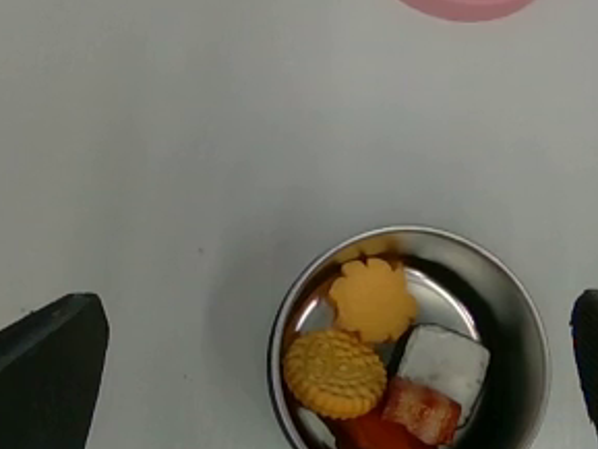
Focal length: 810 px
Say the depth of point (584, 358).
=> 14.1 cm
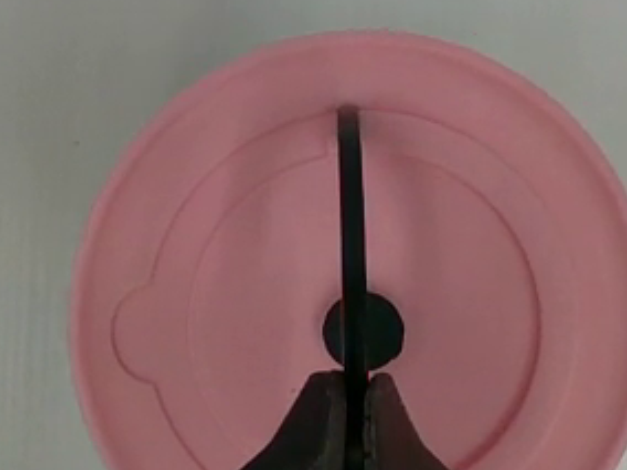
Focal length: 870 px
Say the depth of point (261, 294).
=> 17.8 cm
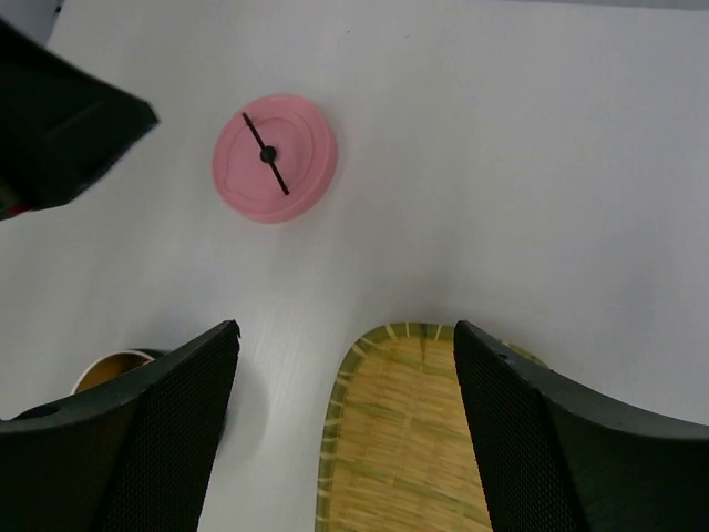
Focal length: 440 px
Say the depth of point (182, 257).
=> 43.1 cm
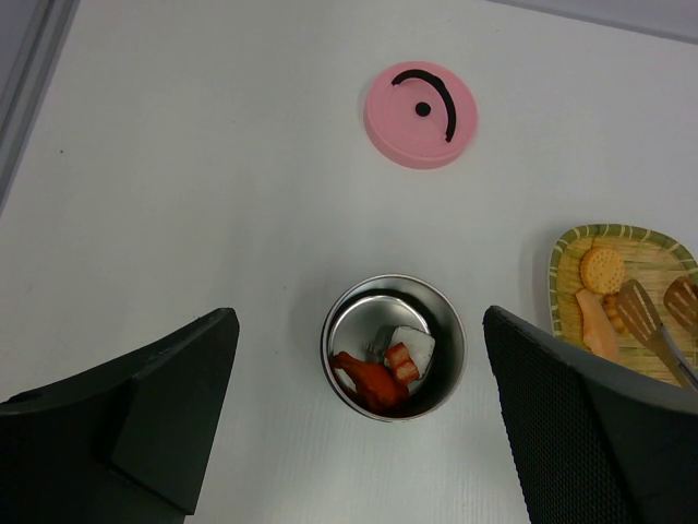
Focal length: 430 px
Say the depth of point (265, 416).
=> 37.3 cm
